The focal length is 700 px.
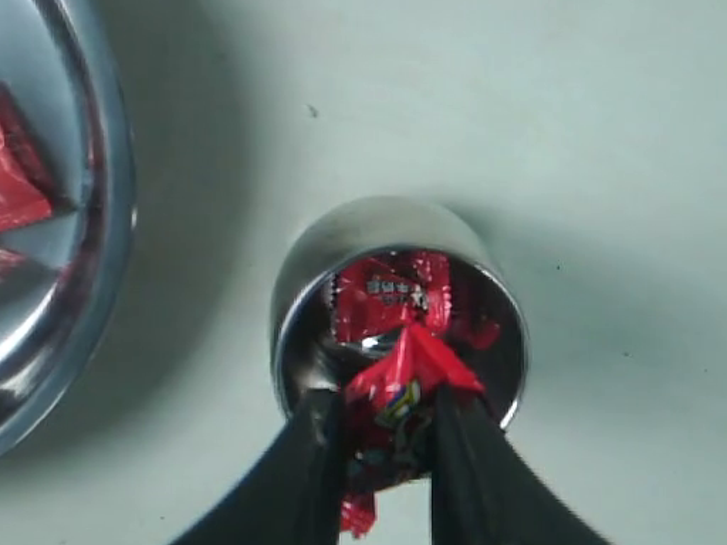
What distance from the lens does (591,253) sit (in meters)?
0.254

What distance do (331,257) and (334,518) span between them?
0.107 m

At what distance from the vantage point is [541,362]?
265 mm

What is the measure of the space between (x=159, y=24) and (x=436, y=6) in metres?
0.090

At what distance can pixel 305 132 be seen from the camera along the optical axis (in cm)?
23.9

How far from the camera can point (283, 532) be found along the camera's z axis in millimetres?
69

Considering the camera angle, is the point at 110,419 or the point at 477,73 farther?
the point at 110,419

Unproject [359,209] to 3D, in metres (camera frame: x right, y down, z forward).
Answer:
(-0.001, -0.019, 0.209)

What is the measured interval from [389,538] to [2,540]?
22.9 centimetres

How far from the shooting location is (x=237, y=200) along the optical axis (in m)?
0.244

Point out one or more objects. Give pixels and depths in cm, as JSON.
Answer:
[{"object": "cup", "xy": [308, 268], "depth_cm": 18.7}]

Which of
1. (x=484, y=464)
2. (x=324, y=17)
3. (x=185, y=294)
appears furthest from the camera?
(x=185, y=294)

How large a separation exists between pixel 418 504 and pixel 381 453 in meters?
0.013

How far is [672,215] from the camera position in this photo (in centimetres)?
25.1

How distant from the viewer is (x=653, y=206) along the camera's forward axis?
25.0cm

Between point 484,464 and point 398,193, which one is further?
point 398,193

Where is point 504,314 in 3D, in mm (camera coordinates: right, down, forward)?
(38, 11, 186)

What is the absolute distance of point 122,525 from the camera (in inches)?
10.87
